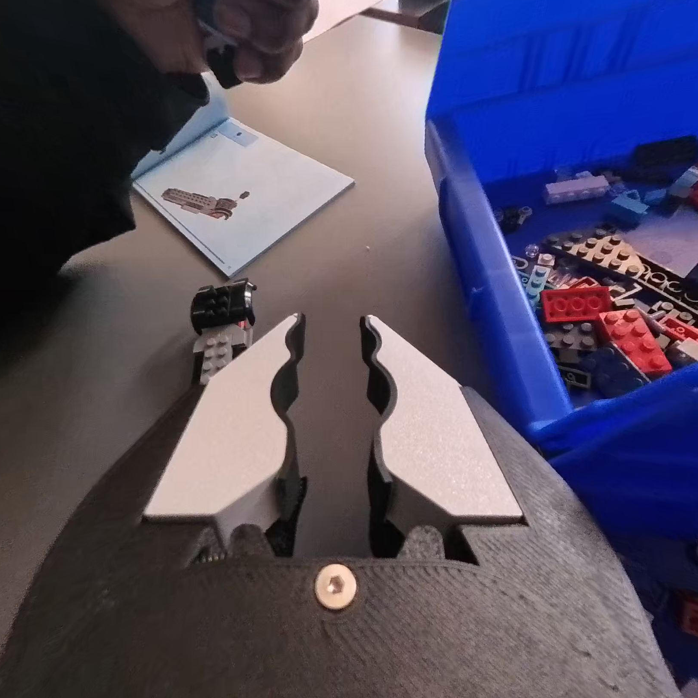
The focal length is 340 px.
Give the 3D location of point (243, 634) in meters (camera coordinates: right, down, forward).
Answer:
(-0.014, 0.038, 0.045)

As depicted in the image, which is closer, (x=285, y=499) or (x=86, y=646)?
(x=86, y=646)

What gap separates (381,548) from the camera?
146 mm

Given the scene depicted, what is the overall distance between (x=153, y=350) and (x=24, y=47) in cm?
15.4

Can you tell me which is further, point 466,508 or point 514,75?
point 514,75

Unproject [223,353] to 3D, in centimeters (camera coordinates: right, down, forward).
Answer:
(-7.1, 0.2, 18.9)

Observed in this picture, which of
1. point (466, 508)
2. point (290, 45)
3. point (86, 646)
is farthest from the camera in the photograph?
point (290, 45)

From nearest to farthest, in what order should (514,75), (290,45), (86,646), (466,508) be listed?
1. (86,646)
2. (466,508)
3. (290,45)
4. (514,75)

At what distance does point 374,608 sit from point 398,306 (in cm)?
17.3

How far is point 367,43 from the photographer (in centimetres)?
39.7

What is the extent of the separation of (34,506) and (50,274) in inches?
6.15

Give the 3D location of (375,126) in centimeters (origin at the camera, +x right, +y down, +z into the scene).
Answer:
(2.2, -19.8, 30.9)

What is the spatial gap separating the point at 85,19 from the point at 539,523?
0.245 m

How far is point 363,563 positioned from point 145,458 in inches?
1.95

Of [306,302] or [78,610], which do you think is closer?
[78,610]

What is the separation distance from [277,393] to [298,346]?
0.114 feet

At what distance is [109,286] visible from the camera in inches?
10.39

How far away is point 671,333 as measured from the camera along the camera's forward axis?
0.161 metres

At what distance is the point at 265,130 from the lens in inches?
13.39

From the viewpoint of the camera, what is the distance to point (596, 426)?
0.287 ft

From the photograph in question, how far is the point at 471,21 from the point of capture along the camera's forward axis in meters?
0.179

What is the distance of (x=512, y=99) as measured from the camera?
0.206 m

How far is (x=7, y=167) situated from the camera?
17.2 cm
